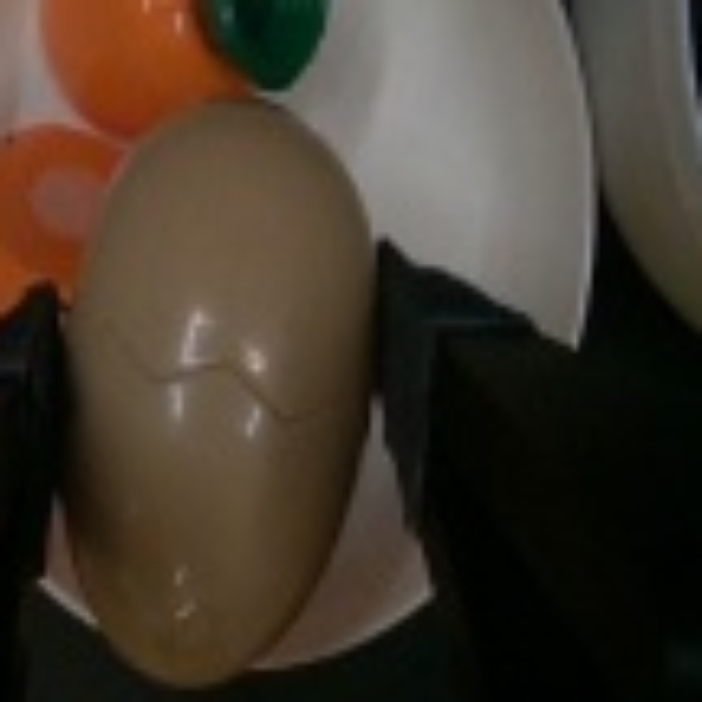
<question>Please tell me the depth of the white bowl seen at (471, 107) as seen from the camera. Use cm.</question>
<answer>19 centimetres</answer>
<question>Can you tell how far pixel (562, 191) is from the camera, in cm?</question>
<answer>18 centimetres</answer>
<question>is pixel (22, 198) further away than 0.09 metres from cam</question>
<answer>Yes</answer>
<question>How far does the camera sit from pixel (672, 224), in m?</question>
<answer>0.17 metres</answer>
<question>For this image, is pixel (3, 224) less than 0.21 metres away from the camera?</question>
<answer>Yes</answer>
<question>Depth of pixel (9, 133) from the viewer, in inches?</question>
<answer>7 inches</answer>
